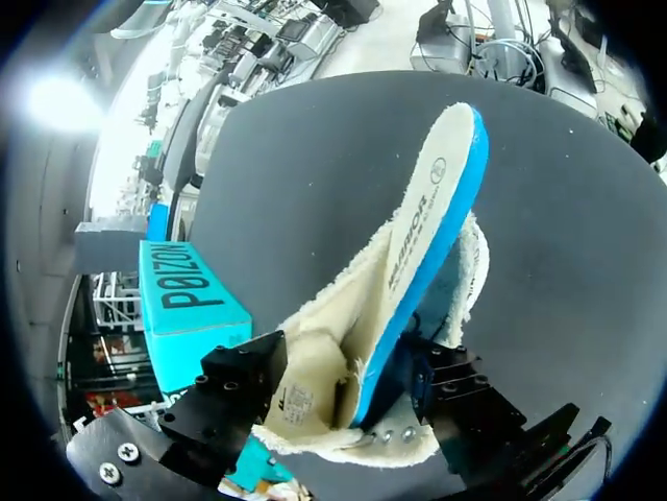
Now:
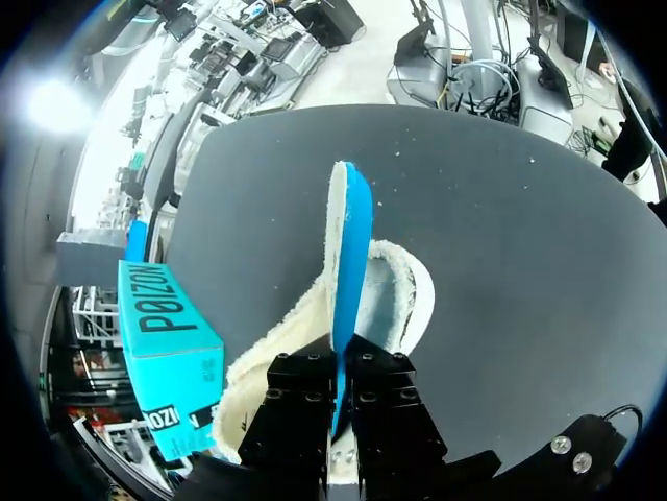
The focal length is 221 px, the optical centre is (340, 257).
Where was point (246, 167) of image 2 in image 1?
[275, 137]
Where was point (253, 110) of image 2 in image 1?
[273, 89]
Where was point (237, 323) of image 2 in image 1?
[267, 296]
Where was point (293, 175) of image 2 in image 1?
[328, 141]
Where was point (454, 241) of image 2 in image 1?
[502, 206]
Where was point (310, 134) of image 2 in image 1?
[343, 100]
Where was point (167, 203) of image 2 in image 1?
[188, 184]
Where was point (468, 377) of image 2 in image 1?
[513, 350]
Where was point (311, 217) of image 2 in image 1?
[350, 181]
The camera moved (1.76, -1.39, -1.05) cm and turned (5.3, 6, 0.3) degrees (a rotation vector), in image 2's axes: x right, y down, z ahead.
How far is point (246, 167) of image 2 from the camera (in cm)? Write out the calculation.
Same point in image 1: (275, 137)
Lens distortion: too large to triangulate
Estimated depth ~ 30.3 cm
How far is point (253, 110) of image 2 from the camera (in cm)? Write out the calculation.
Same point in image 1: (273, 89)
Lens distortion: too large to triangulate
Estimated depth ~ 158.2 cm
